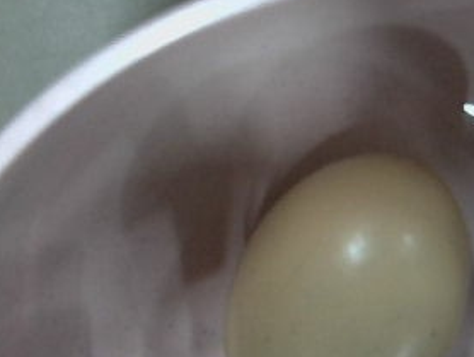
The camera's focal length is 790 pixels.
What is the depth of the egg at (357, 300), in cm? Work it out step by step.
Actual size ≈ 4.2 cm
Edge pixels: (237, 270), (461, 326)
Size in the image = √((461 - 237)² + (326 - 270)²) = 231 px
Depth = focal length × actual size / size in the image = 790 × 4.2 / 231 = 14.4 cm
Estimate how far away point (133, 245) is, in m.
0.150
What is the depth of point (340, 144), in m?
0.158
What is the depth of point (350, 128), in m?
0.157
